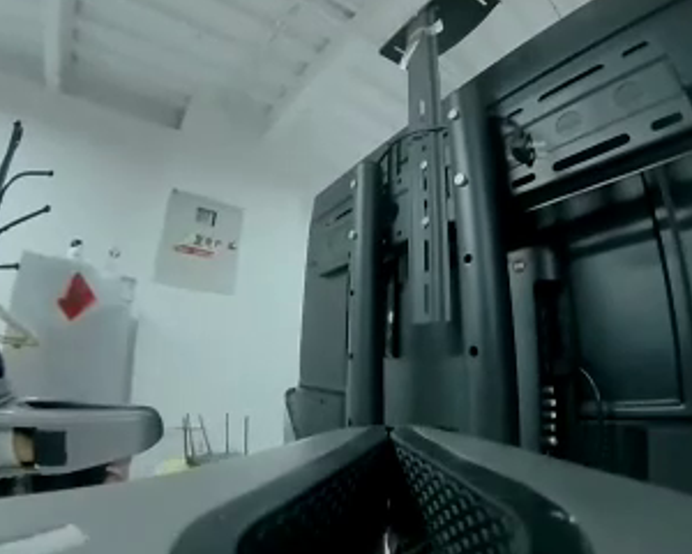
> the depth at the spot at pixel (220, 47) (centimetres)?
183.5 cm, roughly.
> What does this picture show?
A white-walled room seen from a low angle, with the back of a large black screen on a metal stand, a sign on the wall and a red diamond on a pale surface.
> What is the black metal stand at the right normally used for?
Holding up a large screen
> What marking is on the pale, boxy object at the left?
A red diamond shape
